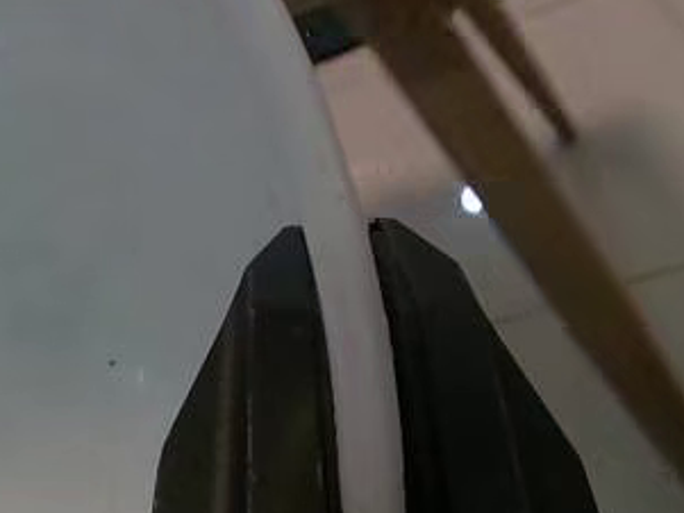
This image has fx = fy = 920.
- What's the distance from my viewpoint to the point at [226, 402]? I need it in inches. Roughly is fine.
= 3
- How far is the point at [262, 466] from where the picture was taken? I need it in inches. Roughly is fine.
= 3
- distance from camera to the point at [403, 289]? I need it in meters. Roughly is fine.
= 0.09
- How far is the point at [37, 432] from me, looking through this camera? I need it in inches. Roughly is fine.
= 5
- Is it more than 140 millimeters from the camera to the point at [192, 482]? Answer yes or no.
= no
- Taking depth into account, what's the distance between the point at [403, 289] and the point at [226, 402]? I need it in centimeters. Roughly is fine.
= 2
